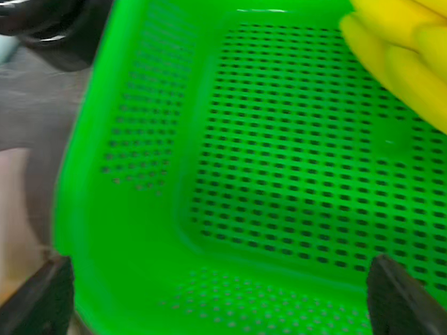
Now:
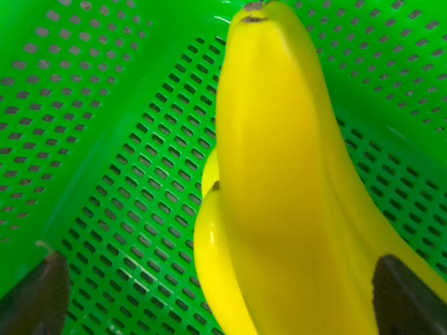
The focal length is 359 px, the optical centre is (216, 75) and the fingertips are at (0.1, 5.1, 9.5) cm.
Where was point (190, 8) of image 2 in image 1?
[216, 13]
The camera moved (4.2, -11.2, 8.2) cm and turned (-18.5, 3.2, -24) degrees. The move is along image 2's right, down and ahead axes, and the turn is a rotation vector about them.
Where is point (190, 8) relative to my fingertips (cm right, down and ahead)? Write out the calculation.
Same point in image 1: (216, 13)
Lens distortion: small
Corrected for the turn = (216, 13) rotated by (18.5, -3.2, 24) degrees = (249, -113)
Shift in y = -113 − 8 = -121 px
Pixels from centre = -113 − 75 = -188 px
Depth = (focal length × move down − pixels from centre × move ahead) / shift = (359 × (-11.2) − (-188) × 8.2) / (-121) = (-4020.8 − (-1541.6)) / (-121) = -2479.2 / (-121) = 20.5 cm
Right of the camera ≈ -1.5 cm
Down from the camera ≈ -3.5 cm
Offset = (right, down, depth) − fingertips = (-1.5, -3.5, 20.5) − (0.1, 5.1, 9.5) = (-1.6, -8.6, 11.0) cm
Would closing now pinch that exact spot? no
